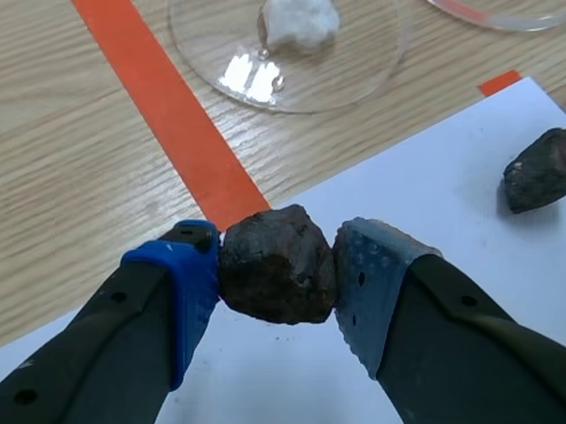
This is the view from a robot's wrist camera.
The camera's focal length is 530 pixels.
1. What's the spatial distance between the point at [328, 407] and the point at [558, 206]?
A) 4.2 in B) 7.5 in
A
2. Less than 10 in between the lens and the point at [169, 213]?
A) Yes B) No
A
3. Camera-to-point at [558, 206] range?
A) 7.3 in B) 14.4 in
A
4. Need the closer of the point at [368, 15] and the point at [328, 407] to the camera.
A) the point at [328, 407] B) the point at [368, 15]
A
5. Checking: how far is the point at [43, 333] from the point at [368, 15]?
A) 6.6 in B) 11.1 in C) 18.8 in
A
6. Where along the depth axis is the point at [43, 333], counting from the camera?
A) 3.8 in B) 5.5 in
B
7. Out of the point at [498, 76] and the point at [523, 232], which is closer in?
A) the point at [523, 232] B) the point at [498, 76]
A
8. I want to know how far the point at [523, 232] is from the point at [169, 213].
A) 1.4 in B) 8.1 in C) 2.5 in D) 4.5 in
D
